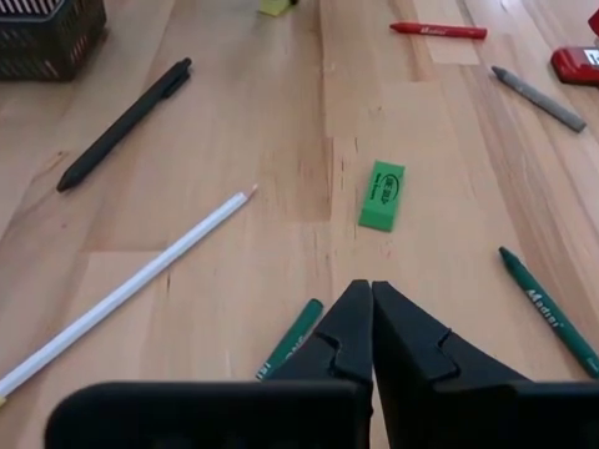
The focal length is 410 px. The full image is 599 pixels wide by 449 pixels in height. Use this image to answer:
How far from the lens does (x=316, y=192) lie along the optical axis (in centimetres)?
25.4

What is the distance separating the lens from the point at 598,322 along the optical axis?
19.7 cm

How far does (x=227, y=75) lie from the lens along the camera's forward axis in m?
0.327

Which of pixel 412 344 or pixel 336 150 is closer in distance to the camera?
pixel 412 344

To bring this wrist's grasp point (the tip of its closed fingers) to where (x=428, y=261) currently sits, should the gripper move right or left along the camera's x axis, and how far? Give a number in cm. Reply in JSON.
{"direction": "right", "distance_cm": 5.3}

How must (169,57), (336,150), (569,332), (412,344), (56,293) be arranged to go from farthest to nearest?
(169,57)
(336,150)
(56,293)
(569,332)
(412,344)

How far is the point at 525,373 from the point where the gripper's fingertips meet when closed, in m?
0.128

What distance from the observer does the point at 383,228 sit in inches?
9.23

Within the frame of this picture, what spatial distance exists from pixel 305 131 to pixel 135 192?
4.64 inches

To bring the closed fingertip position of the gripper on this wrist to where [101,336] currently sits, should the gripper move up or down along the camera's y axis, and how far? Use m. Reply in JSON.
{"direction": "down", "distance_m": 0.035}

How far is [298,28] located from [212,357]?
0.300m

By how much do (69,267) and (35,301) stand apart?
0.87 inches

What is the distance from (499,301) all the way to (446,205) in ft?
0.221

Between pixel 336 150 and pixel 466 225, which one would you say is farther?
pixel 336 150

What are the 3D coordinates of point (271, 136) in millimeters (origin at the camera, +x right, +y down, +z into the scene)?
(-19, -61, 285)

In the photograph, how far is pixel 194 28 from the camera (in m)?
0.370

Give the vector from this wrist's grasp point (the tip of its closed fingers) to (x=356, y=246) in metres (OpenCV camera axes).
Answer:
(0.013, -0.007, 0.122)

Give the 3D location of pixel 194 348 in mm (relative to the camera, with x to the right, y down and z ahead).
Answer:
(-50, 60, 199)

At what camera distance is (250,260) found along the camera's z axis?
0.227 meters

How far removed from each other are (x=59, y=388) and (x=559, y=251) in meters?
0.268

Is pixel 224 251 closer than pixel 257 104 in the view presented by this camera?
Yes

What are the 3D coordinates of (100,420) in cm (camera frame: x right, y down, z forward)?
(-1.7, 1.7, 3.7)

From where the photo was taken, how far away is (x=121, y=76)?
329mm

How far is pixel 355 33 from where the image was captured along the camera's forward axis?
362mm

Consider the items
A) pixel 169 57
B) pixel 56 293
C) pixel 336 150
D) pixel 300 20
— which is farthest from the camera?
pixel 300 20

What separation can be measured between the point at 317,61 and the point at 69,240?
0.743 ft

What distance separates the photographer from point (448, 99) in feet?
1.002
